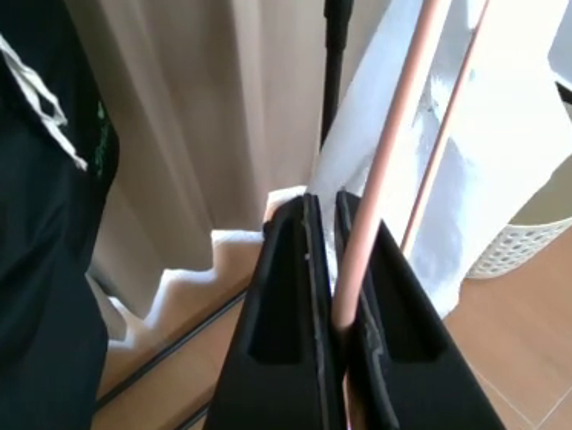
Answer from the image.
Measured from the camera, the spot at (540, 427) is 111 centimeters away.
For the spot at (233, 249) versus the spot at (63, 343), closer to the camera is the spot at (63, 343).
Of the spot at (192, 314) and the spot at (543, 226), the one sitting further away is the spot at (192, 314).
The camera depth at the spot at (493, 332) is 124 centimeters.
The spot at (264, 146) lies at roughly 125 centimeters from the camera.
The vector from the spot at (63, 343) to the spot at (264, 146) has a length of 80 centimeters.
